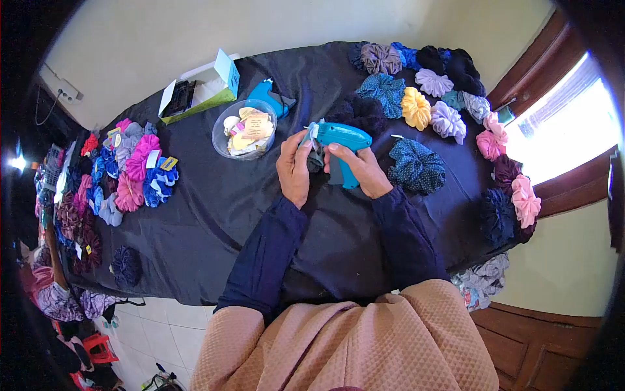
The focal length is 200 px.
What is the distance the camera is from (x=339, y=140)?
1.094 feet

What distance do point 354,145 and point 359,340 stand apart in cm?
29.6

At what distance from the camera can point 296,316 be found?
0.929ft

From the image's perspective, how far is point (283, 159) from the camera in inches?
13.51

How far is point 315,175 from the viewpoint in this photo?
405mm

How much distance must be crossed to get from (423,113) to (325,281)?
447 millimetres

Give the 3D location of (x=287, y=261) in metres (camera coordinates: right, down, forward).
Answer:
(-0.058, 0.113, 0.365)

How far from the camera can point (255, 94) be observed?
0.440 m

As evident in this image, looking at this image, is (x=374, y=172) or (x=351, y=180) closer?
(x=374, y=172)

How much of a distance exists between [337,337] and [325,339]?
2.3 centimetres

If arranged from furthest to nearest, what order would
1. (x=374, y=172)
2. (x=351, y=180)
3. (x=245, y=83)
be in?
(x=245, y=83)
(x=351, y=180)
(x=374, y=172)

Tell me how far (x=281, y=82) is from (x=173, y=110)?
12.76 inches

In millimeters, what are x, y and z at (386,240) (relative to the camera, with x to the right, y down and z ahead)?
(133, 75, 368)

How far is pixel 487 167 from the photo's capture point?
0.428 m

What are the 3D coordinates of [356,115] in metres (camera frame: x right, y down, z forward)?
(0.084, -0.189, 0.407)

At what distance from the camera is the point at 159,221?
0.397 m

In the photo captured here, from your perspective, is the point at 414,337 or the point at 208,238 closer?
the point at 414,337

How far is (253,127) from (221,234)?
0.805 feet

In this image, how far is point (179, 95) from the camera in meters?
0.413

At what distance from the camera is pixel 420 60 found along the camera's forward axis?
456mm

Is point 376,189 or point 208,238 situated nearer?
point 376,189

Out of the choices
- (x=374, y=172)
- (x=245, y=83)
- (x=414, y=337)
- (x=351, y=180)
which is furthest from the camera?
(x=245, y=83)

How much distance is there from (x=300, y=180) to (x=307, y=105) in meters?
0.226
